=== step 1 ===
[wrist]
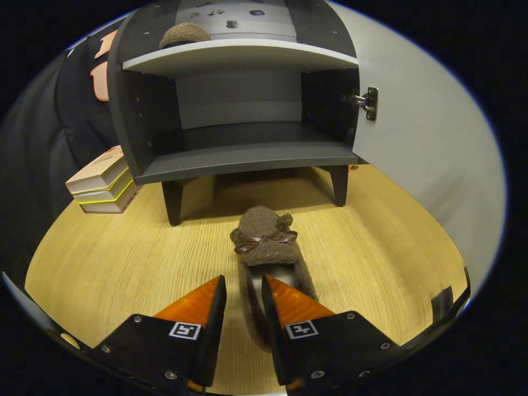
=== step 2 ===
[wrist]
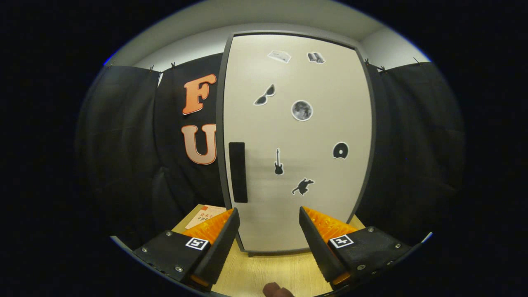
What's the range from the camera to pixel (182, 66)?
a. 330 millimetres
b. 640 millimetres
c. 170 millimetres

b

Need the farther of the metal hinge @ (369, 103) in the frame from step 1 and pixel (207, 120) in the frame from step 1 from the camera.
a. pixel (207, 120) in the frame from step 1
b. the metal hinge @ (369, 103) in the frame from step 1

a

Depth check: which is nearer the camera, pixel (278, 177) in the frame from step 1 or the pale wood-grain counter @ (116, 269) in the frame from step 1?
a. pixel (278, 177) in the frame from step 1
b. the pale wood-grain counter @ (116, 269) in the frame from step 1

b

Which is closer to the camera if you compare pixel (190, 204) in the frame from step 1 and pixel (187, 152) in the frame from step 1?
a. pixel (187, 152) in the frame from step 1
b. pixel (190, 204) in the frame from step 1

a

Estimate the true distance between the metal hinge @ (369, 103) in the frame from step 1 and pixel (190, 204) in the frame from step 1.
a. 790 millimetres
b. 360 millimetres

b

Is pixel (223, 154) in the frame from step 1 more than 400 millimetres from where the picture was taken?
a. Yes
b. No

b

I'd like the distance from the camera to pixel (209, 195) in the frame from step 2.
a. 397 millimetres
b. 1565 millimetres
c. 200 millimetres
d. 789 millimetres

d

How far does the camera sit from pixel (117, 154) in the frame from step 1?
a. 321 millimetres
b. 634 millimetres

a

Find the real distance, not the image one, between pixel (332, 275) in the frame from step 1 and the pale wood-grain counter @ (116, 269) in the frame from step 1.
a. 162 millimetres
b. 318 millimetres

b

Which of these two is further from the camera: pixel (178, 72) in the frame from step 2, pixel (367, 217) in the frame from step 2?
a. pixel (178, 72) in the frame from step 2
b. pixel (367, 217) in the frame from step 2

b

